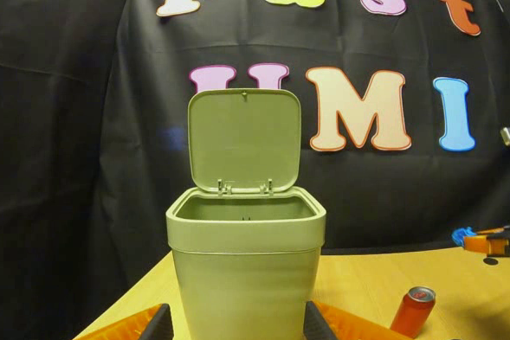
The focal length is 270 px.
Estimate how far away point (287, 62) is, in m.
0.772
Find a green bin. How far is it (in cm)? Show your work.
Position in the image: (256, 317)
Endpoints: (167, 223), (324, 223)
Size in pixels = 324 - 167 = 157 px
Real size ≈ 18.0 cm
Distance = focal length · real size / size in pixels = 270 · 18.0 / 157 = 31.0 cm
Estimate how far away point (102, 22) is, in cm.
71.0
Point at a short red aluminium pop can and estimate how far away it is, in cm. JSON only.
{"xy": [417, 302], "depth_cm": 32.0}
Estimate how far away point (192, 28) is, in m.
0.795
